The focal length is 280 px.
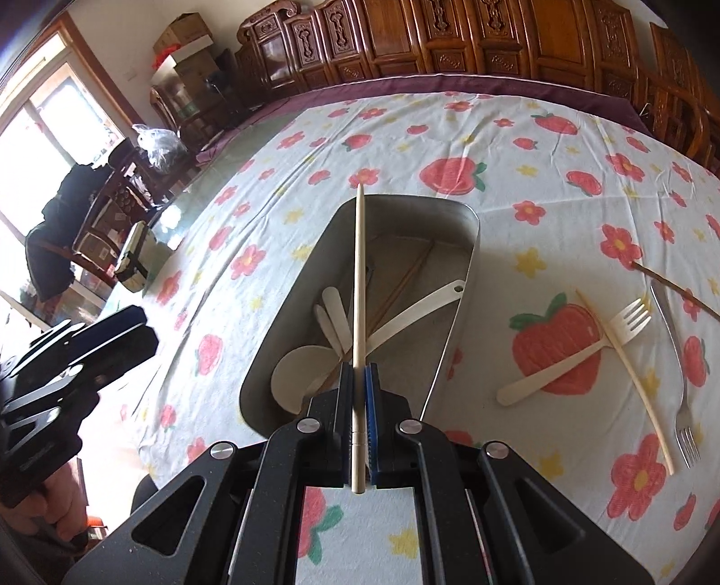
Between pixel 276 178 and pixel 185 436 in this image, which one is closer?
pixel 185 436

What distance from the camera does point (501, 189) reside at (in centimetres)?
25.8

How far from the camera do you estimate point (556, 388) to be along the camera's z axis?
15.5 cm

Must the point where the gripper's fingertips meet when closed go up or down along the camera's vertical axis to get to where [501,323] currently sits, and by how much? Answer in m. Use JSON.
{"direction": "up", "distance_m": 0.021}

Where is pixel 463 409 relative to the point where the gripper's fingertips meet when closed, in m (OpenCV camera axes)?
(0.072, 0.037, 0.045)

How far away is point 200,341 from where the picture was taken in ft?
0.97

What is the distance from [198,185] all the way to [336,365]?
680 millimetres

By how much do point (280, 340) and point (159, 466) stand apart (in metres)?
0.25

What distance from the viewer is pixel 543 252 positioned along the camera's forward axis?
20.8 centimetres

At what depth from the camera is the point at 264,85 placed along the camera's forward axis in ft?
4.07

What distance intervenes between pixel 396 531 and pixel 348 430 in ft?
0.44

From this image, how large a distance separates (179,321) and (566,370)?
436 mm

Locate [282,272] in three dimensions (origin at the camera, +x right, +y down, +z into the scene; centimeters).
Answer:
(-8.5, -3.5, 30.1)

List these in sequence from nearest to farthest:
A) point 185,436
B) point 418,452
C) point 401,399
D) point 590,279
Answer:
point 418,452 < point 401,399 < point 590,279 < point 185,436

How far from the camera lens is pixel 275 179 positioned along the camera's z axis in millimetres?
427

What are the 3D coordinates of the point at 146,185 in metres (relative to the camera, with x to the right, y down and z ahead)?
(-1.167, -0.652, 1.088)

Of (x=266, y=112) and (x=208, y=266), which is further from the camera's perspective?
(x=266, y=112)

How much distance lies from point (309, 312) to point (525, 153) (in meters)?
0.33

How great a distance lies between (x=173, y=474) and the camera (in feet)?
0.70

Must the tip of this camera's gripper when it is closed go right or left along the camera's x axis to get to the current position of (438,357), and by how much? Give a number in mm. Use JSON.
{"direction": "right", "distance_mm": 58}

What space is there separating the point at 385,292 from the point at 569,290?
16.3 cm

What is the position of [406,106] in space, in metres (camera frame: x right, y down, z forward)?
(0.092, -0.380, 0.431)

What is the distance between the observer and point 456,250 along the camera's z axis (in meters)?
0.24

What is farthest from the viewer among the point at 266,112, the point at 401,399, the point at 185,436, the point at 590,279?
the point at 266,112

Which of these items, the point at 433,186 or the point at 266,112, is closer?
the point at 433,186

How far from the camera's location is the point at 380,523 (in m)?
0.15

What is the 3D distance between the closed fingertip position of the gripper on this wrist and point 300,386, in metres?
0.08
